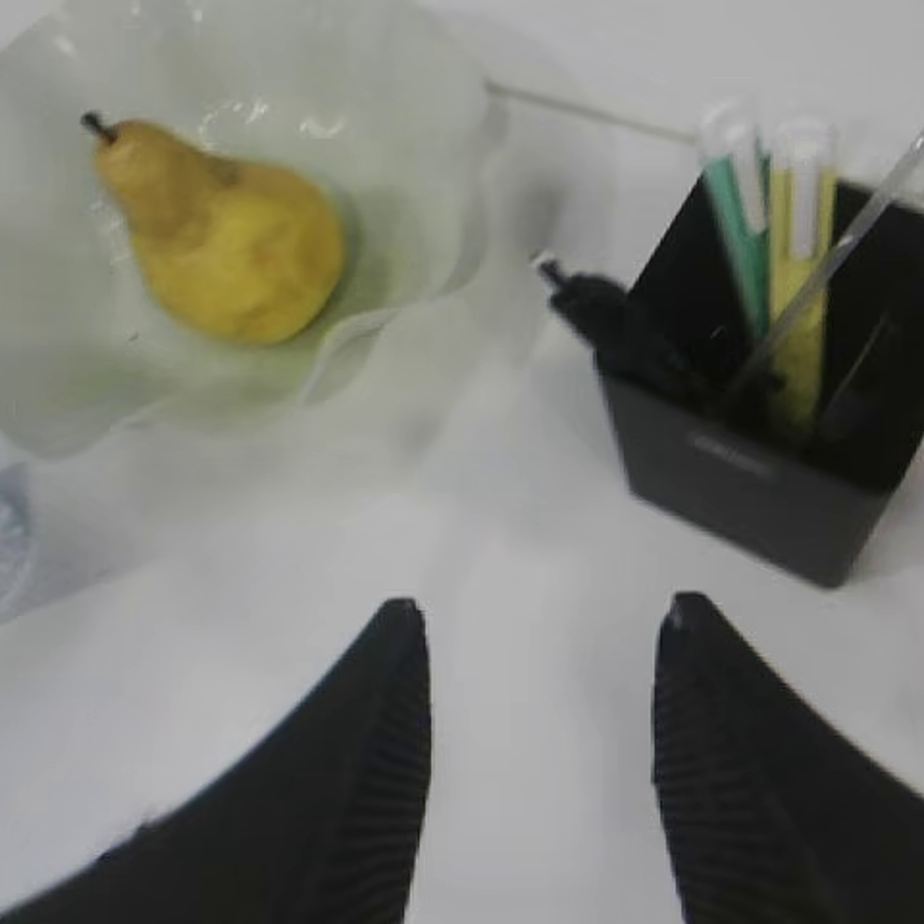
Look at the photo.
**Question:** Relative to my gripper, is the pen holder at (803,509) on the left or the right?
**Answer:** right

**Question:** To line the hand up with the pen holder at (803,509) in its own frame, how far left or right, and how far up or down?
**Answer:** right: 6.8 centimetres and down: 4.3 centimetres

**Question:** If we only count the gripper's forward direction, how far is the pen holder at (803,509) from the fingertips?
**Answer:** 10.4 centimetres

